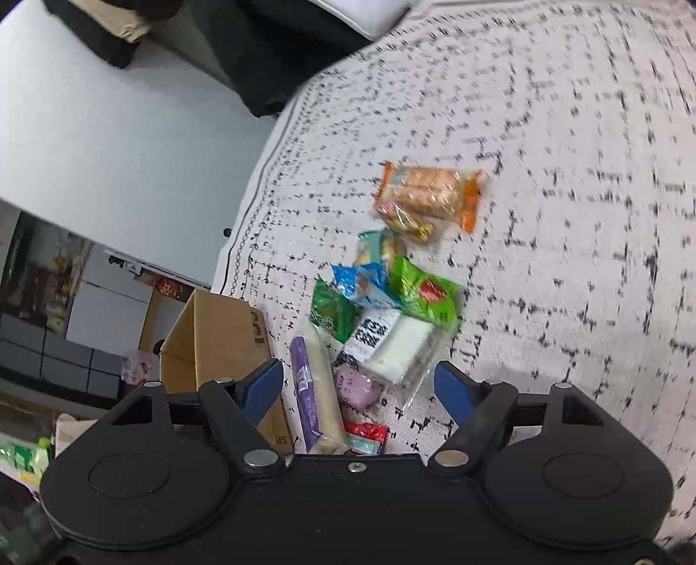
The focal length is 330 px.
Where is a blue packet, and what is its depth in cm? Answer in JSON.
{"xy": [363, 283], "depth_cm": 22.9}
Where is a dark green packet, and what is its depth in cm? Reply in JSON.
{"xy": [334, 312], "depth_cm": 28.1}
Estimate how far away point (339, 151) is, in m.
0.384
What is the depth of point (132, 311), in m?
2.111
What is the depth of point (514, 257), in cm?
20.0
